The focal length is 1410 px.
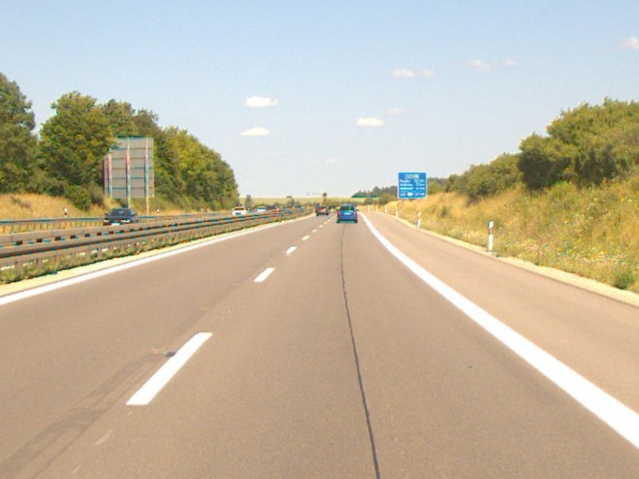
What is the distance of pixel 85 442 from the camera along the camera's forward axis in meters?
9.21

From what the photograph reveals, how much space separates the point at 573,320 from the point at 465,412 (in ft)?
30.1

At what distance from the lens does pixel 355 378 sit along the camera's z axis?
41.9 ft

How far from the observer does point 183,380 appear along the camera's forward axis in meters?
12.5

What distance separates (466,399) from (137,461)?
350 cm

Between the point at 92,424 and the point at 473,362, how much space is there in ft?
17.1

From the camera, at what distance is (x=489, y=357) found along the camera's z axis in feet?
48.3

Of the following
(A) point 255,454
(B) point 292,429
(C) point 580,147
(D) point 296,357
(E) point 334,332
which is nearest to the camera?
(A) point 255,454

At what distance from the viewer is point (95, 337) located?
647 inches

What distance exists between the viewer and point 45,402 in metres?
11.0

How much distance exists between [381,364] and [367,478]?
5.69 meters

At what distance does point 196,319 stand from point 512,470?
35.9 feet

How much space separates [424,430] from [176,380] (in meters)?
3.18

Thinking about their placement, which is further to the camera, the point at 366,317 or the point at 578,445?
the point at 366,317

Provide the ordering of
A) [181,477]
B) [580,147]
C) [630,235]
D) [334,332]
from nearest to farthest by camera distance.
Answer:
[181,477] < [334,332] < [630,235] < [580,147]

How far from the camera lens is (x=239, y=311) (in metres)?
20.7

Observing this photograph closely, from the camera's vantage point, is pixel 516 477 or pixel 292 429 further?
pixel 292 429

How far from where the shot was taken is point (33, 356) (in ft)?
47.5

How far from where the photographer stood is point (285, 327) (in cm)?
1827

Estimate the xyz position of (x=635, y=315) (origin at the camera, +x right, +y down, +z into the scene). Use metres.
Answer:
(4.60, 1.05, 20.42)

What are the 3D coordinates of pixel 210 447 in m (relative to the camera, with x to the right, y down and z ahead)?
(-0.70, 1.27, 9.11)

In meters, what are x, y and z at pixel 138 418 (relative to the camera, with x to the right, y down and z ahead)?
(-1.30, 1.23, 10.26)

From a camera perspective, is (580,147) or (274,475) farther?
(580,147)
